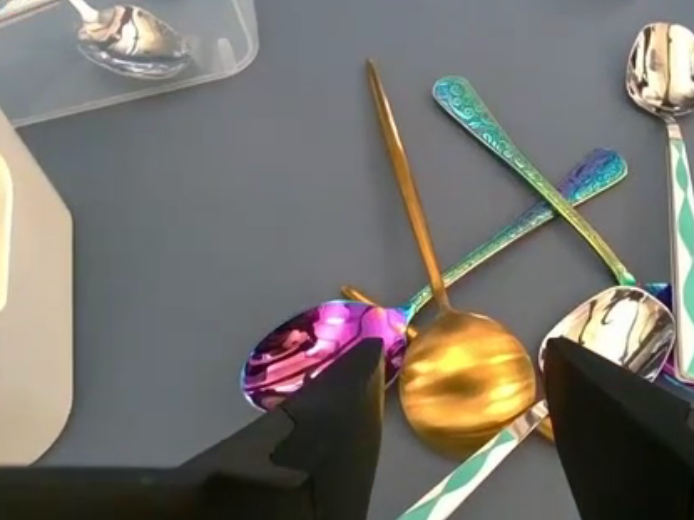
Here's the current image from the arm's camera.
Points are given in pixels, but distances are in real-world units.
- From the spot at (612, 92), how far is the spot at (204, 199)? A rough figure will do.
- Just about 22 cm.
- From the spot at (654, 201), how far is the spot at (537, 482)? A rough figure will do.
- Just about 15 cm.
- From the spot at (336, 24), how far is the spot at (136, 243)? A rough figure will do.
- Just about 16 cm.
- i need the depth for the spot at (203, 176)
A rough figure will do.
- Around 26 cm.
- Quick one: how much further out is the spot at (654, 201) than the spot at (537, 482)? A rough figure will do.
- About 5 cm further away.
